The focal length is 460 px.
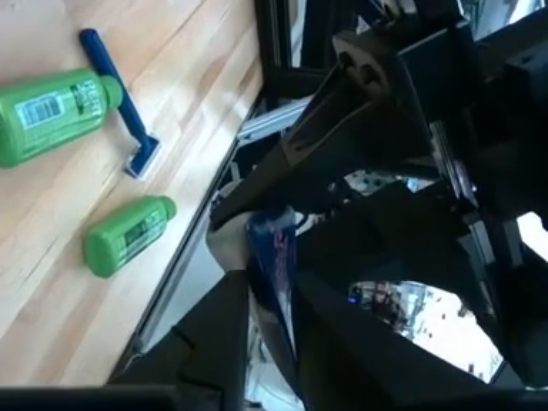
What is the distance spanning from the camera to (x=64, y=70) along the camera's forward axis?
0.886 ft

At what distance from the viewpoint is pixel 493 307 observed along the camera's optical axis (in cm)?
16.9

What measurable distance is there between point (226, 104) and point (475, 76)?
416 mm

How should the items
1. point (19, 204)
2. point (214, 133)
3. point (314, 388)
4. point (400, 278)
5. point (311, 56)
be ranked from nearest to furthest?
point (314, 388)
point (400, 278)
point (19, 204)
point (214, 133)
point (311, 56)

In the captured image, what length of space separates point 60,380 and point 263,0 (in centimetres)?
46.5

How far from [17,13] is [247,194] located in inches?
6.95

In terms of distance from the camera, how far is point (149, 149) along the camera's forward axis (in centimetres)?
35.4

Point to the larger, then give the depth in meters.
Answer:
(46, 114), 0.228 meters

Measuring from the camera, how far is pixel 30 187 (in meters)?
0.258

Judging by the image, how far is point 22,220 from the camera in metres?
0.256

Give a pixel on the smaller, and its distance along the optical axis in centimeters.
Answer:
(127, 233), 32.7 centimeters

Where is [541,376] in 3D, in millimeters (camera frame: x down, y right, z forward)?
(60, 93, 170)

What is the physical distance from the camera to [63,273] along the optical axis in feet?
0.985

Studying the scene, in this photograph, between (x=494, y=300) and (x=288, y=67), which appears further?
(x=288, y=67)

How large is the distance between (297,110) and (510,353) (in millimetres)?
475

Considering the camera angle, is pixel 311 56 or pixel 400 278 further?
pixel 311 56

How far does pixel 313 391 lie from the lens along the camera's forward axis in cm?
8.9

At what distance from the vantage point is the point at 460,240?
0.515 ft

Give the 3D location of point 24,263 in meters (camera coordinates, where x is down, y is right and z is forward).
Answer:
(0.035, -0.151, 0.265)
